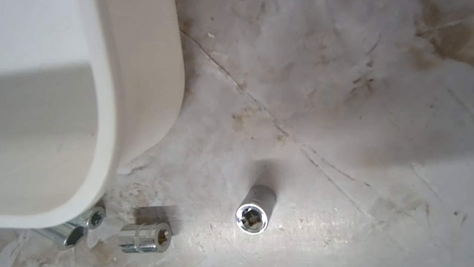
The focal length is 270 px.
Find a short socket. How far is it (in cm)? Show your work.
Position in the image: (255, 210)
Endpoints: (242, 202), (270, 216)
Size in pixels = sqrt((270 - 242)^2 + (216 - 202)^2) = 31 px
Real size ≈ 1.5 cm
Depth = focal length * real size / size in pixels = 270 * 1.5 / 31 = 13.1 cm
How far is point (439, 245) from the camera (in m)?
0.140
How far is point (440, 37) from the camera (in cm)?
11.1
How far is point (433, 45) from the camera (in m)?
0.113
